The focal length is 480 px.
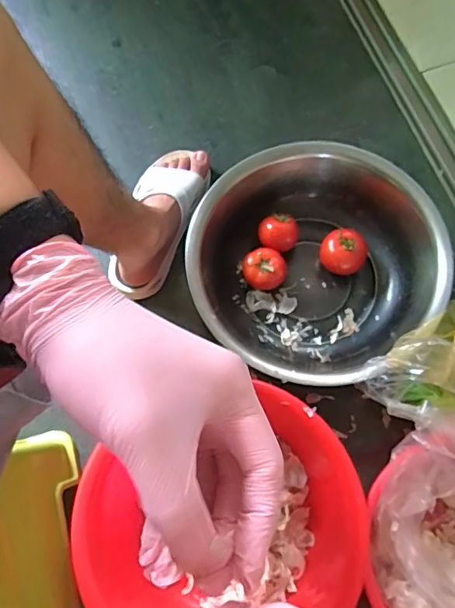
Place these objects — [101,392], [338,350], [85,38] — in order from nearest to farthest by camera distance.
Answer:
1. [101,392]
2. [338,350]
3. [85,38]

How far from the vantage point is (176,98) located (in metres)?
0.935

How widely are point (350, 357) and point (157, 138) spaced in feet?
1.776

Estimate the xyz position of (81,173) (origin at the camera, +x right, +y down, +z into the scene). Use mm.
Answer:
(-139, -123, 455)

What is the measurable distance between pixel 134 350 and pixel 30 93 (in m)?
0.260

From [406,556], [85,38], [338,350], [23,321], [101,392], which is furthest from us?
[85,38]

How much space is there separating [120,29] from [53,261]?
942mm

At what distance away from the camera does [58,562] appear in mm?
663

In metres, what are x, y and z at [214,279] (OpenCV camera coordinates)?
(-0.021, -0.039, 0.770)

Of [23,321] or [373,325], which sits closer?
[23,321]

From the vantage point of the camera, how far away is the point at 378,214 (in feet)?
2.556

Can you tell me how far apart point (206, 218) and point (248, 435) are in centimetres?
56.5

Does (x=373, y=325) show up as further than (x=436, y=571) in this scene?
Yes

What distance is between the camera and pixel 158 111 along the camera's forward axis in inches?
36.51

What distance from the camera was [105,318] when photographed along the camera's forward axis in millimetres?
200

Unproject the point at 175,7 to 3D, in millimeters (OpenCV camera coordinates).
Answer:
(-109, -617, 1000)

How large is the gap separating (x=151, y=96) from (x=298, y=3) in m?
0.360

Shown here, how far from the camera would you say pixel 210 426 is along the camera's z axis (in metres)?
0.217

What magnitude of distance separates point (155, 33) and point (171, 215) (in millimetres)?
471

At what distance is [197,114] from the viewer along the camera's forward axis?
0.918m

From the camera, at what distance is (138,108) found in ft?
3.036

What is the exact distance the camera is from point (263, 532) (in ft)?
0.654
